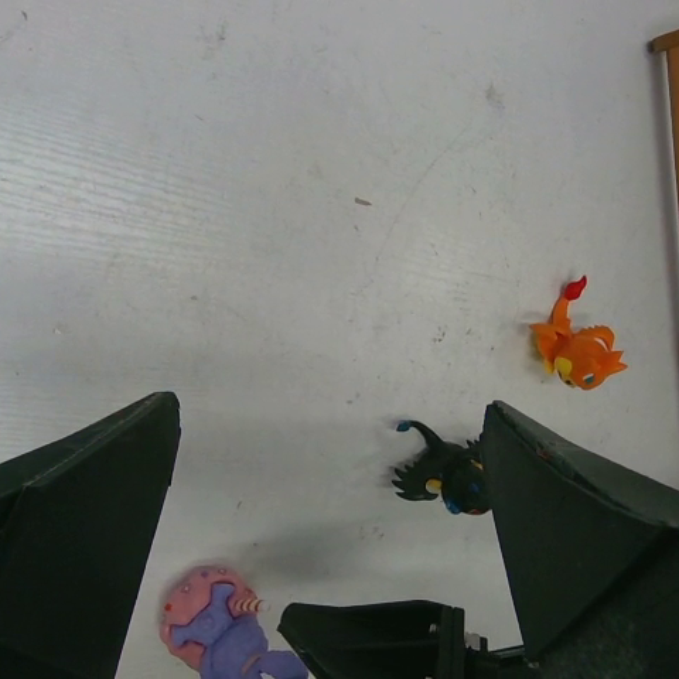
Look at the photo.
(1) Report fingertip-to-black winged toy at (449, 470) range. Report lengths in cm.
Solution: 25.6
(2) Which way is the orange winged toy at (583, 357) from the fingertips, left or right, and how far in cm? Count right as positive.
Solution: +17.4
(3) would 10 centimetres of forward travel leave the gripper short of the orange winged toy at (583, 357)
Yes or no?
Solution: yes
